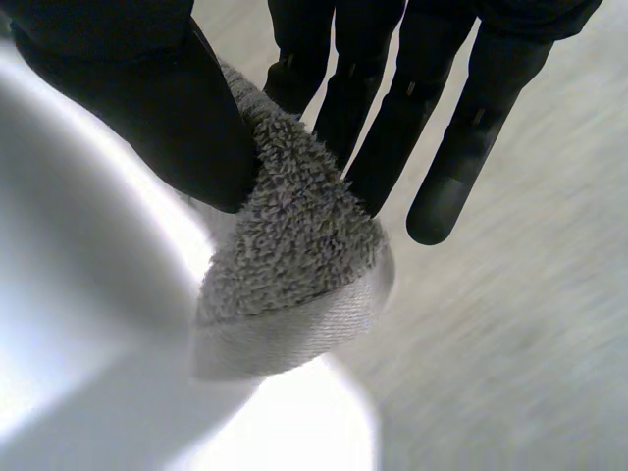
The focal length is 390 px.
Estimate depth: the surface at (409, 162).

58.8 cm

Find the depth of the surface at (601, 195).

54.2 cm

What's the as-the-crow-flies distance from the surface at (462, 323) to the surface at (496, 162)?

25.3 cm

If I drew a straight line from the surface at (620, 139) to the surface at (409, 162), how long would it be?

28.4 cm

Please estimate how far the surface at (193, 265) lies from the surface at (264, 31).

37.9 cm

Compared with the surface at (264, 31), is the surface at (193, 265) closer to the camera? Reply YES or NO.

YES

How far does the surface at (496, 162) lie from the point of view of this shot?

56.4 cm

